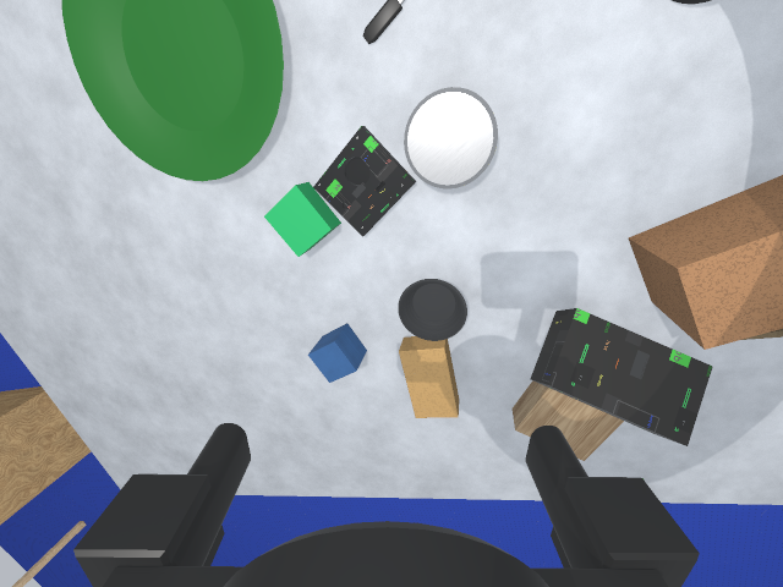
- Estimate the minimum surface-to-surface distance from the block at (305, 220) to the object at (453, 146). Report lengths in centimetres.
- 10.7 centimetres
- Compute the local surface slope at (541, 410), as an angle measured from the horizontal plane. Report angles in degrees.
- 1°
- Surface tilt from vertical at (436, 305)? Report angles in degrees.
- 90°
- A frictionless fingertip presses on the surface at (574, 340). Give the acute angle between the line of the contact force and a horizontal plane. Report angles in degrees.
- 56°
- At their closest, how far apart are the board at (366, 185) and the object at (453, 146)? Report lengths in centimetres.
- 0.9 centimetres
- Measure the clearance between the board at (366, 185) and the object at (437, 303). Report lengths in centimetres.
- 7.7 centimetres
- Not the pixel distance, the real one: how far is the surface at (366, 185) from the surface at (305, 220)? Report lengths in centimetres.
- 7.7 centimetres
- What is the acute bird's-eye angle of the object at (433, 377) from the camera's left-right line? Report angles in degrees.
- 77°
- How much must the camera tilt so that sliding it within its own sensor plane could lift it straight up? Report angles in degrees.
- 63°
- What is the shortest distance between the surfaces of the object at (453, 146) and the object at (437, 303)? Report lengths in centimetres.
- 9.7 centimetres
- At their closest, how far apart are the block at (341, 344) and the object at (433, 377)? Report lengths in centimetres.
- 5.5 centimetres
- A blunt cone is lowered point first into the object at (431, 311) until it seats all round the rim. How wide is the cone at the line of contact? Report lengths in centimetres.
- 7.7 centimetres
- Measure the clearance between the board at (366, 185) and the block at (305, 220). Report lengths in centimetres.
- 0.5 centimetres
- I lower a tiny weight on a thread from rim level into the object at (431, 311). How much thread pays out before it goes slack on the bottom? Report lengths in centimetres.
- 2.1 centimetres
